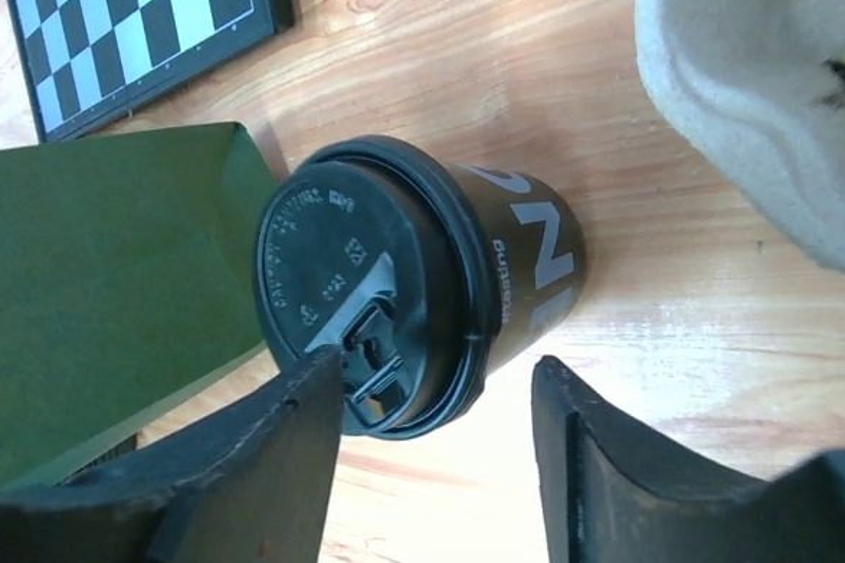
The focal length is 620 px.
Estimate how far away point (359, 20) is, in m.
0.29
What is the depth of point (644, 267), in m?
0.23
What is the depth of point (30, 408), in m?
0.21
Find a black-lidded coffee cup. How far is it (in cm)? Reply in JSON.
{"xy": [422, 252], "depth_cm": 15.3}
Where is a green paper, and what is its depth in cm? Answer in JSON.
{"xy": [56, 290], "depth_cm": 23.6}
